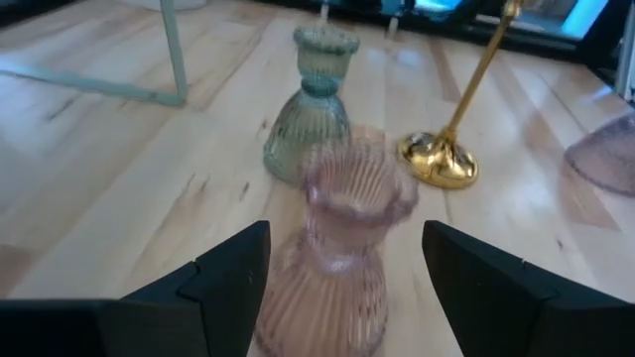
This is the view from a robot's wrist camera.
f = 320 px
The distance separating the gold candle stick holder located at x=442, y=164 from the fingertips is 169 mm.
